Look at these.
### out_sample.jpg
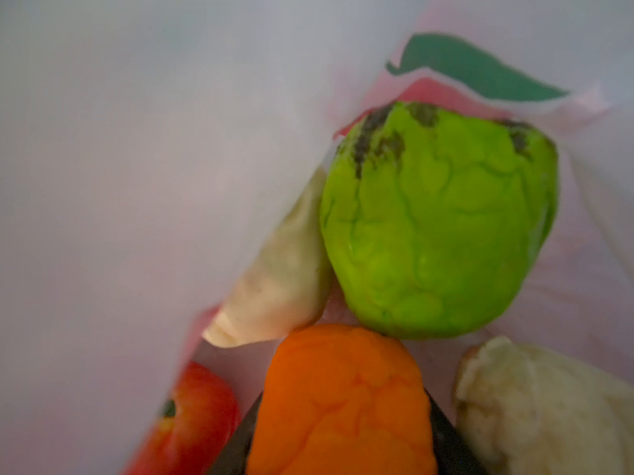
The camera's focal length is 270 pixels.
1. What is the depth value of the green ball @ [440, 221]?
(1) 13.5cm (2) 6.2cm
2
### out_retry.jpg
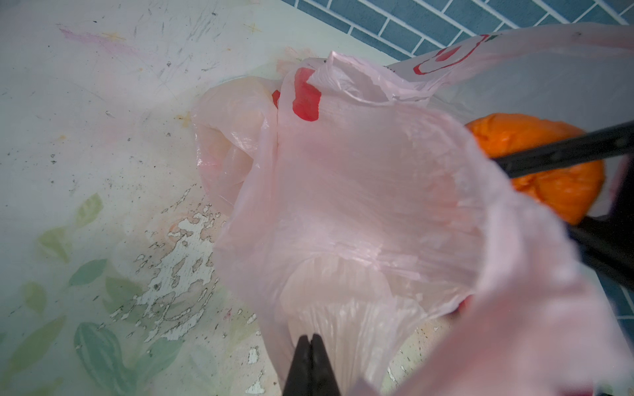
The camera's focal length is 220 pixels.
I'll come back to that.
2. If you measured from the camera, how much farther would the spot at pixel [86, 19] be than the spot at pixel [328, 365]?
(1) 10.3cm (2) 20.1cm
2
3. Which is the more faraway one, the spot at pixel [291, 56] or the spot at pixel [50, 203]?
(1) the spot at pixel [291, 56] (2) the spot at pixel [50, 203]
1
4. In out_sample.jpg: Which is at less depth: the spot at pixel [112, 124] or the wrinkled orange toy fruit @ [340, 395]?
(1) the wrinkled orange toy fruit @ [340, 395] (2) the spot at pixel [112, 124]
1
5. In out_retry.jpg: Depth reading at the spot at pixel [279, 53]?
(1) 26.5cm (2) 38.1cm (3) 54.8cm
2
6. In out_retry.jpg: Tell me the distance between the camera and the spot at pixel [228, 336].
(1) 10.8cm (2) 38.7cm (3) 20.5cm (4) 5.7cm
3
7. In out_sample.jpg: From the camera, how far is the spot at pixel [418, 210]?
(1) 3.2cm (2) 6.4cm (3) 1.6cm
2
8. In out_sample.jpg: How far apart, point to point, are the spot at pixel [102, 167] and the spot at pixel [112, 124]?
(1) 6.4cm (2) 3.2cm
2
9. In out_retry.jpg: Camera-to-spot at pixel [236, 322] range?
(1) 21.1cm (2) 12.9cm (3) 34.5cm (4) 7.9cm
1
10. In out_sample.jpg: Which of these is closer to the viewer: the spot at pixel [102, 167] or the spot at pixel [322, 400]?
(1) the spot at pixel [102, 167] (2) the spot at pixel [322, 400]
2
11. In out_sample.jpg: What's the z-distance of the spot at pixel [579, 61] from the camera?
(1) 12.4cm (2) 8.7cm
1
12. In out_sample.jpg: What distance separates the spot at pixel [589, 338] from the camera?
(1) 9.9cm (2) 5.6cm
1
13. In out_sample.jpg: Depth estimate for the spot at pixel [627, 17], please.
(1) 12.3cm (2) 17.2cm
1
